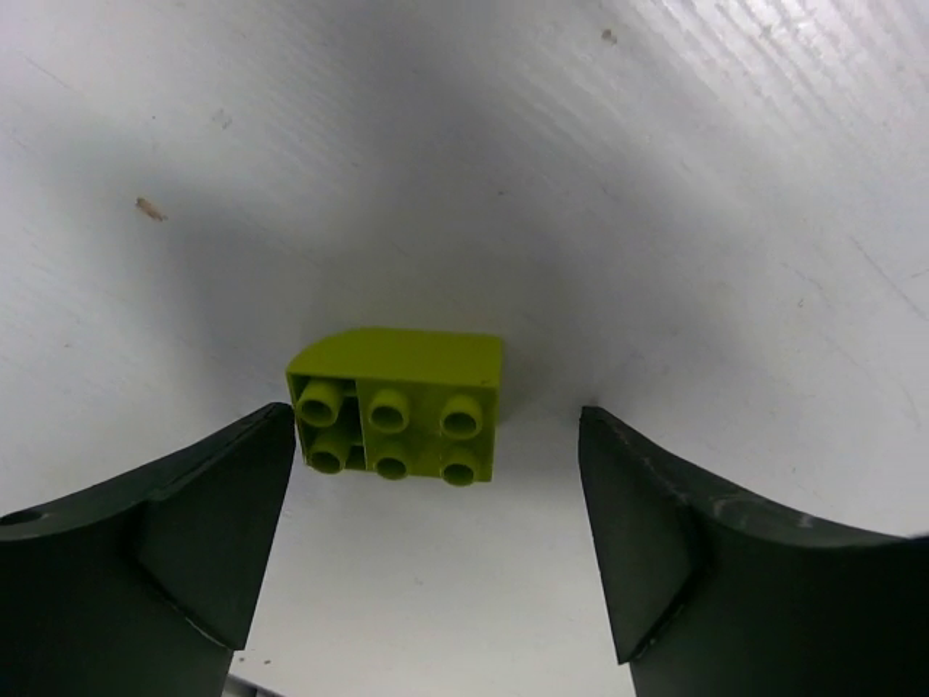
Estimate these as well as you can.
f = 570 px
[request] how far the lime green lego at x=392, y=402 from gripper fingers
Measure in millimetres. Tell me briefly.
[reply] The lime green lego at x=392, y=402 is located 28 mm from the end effector's fingertips.
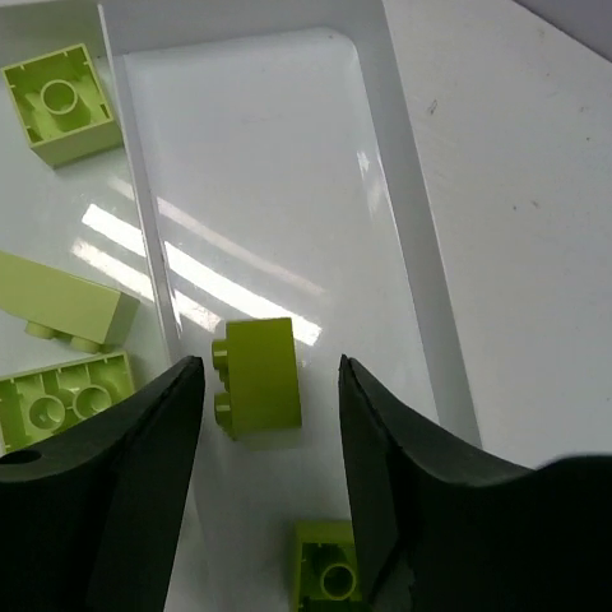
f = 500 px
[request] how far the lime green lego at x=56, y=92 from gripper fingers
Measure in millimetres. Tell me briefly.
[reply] The lime green lego at x=56, y=92 is located 131 mm from the end effector's fingertips.
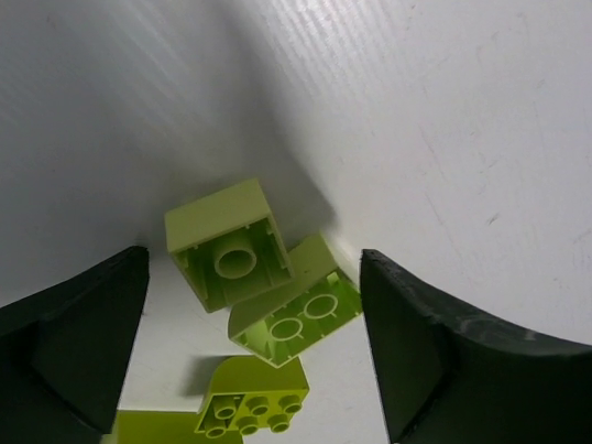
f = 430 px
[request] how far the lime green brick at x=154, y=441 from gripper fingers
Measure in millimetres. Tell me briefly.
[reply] The lime green brick at x=154, y=441 is located 115 mm from the end effector's fingertips.
